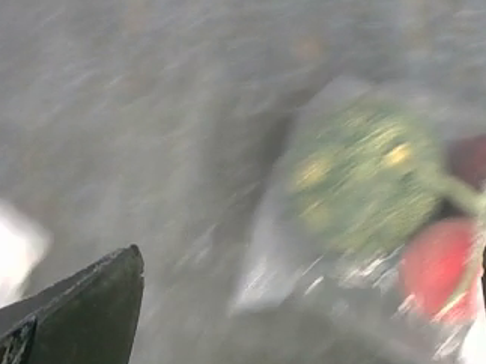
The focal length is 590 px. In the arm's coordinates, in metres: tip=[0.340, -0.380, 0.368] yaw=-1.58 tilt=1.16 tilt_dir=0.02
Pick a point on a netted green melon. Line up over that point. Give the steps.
Netted green melon: at (366, 179)
Where the gripper would land: (348, 320)
Gap right in the picture ≈ 0.018 m
Gap up in the picture ≈ 0.089 m
Picture right, in the arm's axes = (cos(yaw), sin(yaw)) = (cos(-1.58), sin(-1.58)) = (-0.009, -1.000)
Picture up, in the arm's axes = (-sin(yaw), cos(yaw)) = (1.000, -0.009)
Move = gap right · picture right + gap up · picture up = 0.018 · (-0.009, -1.000) + 0.089 · (1.000, -0.009) = (0.089, -0.019) m
Goal = tip + move = (0.340, -0.380) + (0.089, -0.019) = (0.429, -0.399) m
Distance to move = √(0.089² + (-0.019)²) = 0.091 m
Lined up to begin with (within 0.02 m)? 0.091 ≥ 0.02, so no
